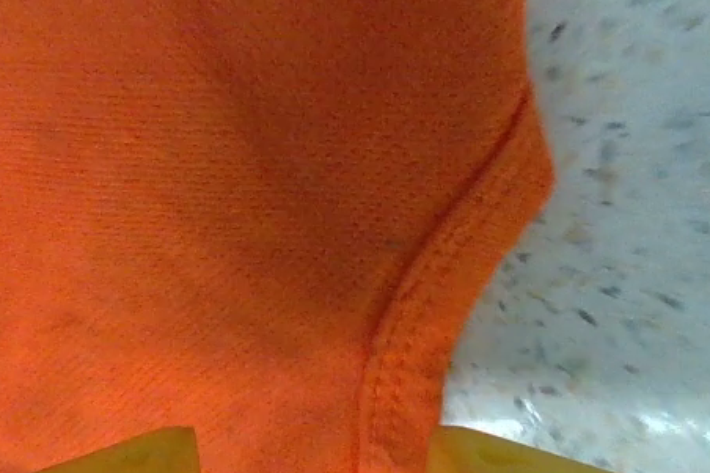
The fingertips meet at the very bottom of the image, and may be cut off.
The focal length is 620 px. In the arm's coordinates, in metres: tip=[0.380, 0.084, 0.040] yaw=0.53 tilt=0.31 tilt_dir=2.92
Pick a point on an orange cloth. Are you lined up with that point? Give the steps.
Orange cloth: at (168, 137)
Going straight down, the gripper lands at: (334, 397)
Error right in the picture ≈ -0.028 m
Error up in the picture ≈ 0.045 m
Picture right, in the arm's axes = (cos(yaw), sin(yaw)) = (cos(0.53), sin(0.53)) = (0.863, 0.506)
Picture up, in the arm's axes = (-sin(yaw), cos(yaw)) = (-0.506, 0.863)
Move = error right * picture right + error up * picture up = -0.028 * (0.863, 0.506) + 0.045 * (-0.506, 0.863) = (-0.047, 0.025) m
Goal = tip + move = (0.380, 0.084) + (-0.047, 0.025) = (0.333, 0.109) m
Distance to move = sqrt((-0.047)^2 + 0.025^2) = 0.053 m
Lined up (within 0.02 m)? 0.053 >= 0.02, so no
